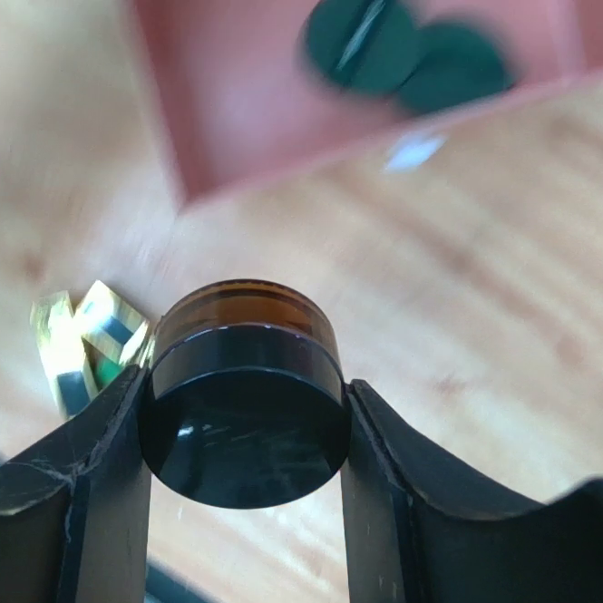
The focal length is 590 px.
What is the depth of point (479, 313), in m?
0.349
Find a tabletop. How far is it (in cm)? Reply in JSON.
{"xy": [554, 313], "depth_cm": 34.7}
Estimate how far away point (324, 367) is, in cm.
12.8
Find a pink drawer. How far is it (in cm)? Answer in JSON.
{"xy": [227, 131], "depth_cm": 33.8}
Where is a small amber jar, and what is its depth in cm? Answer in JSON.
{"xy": [244, 439], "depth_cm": 12.6}
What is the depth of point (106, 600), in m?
0.086
